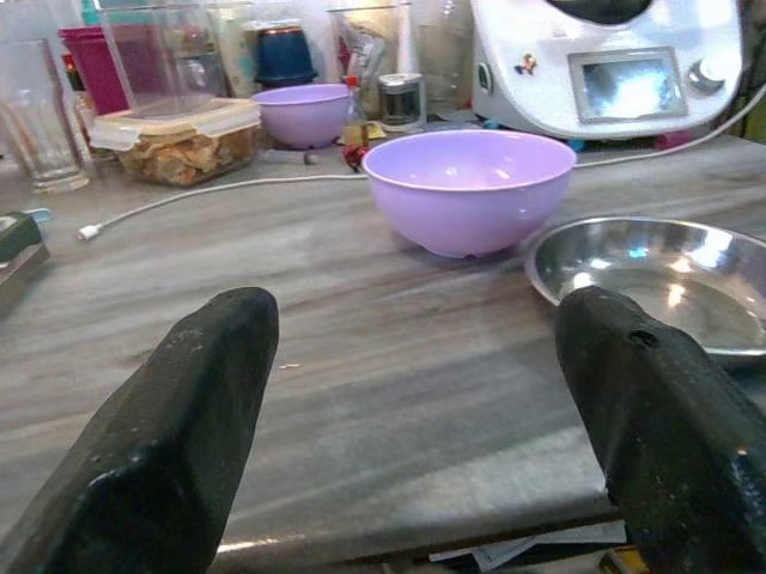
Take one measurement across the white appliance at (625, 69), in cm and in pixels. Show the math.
Actual size ~ 28.7 cm
Endpoints: (474, 69), (740, 69)
Size in the image = 740 - 474 = 266 px
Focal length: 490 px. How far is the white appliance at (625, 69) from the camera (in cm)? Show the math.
Depth = focal length * actual size / size in the image = 490 * 28.7 / 266 = 52.9 cm
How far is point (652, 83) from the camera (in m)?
0.52
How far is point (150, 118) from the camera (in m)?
0.50
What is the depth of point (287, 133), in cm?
60.1
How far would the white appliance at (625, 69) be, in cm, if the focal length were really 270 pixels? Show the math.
Depth = focal length * actual size / size in the image = 270 * 28.7 / 266 = 29.1 cm
